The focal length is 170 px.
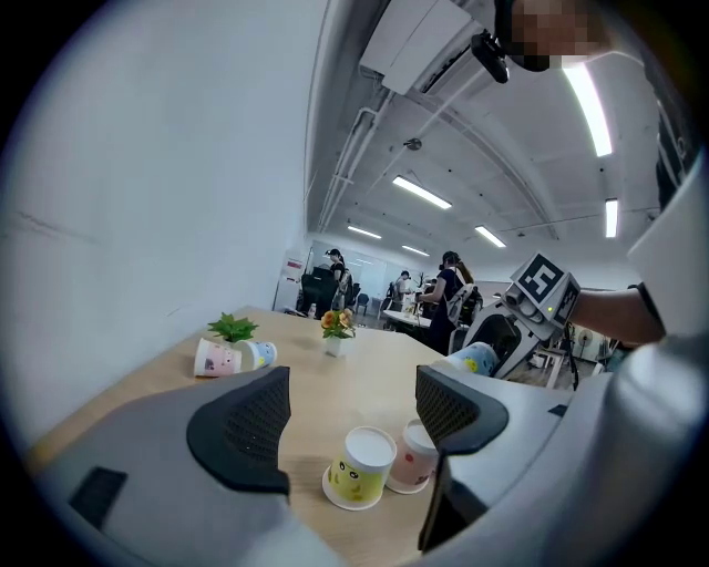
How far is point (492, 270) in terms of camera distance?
4.272m

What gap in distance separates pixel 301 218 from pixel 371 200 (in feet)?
7.673

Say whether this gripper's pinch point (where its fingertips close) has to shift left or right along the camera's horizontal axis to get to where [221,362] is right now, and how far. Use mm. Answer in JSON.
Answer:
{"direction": "left", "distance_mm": 253}

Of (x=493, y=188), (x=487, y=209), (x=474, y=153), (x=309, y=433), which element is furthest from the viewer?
(x=487, y=209)

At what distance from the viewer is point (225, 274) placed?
0.595 meters

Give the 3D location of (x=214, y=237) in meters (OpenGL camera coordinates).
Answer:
(-0.467, 0.158, -0.451)

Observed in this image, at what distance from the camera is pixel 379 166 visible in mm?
3141

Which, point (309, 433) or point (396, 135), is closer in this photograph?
point (309, 433)

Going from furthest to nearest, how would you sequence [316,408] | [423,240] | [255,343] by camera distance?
[423,240] → [255,343] → [316,408]

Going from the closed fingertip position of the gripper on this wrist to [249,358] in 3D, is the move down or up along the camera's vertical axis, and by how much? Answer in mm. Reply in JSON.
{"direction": "down", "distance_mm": 95}

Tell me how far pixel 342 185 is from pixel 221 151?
2.992m

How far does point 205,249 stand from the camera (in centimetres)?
41.4

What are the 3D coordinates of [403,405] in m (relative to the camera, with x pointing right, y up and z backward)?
(0.112, -0.274, -0.322)

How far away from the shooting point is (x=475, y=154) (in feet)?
6.843

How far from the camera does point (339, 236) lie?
500.7cm

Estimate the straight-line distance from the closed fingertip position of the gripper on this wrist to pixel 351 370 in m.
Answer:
0.395

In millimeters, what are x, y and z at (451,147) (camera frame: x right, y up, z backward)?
(1684, 2386, -2177)

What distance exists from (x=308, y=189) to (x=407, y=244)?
4.422 metres

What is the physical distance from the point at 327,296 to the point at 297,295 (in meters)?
0.432

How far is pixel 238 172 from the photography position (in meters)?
0.462

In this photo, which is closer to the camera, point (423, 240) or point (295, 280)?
point (295, 280)

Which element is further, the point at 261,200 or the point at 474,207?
the point at 474,207

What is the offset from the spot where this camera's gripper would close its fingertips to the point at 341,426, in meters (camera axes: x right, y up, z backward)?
(-0.030, -0.189, -0.124)

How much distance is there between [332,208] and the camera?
4013mm

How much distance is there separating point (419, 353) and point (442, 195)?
4.153 meters

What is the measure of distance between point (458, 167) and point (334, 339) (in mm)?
3810

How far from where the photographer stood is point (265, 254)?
46.33 inches
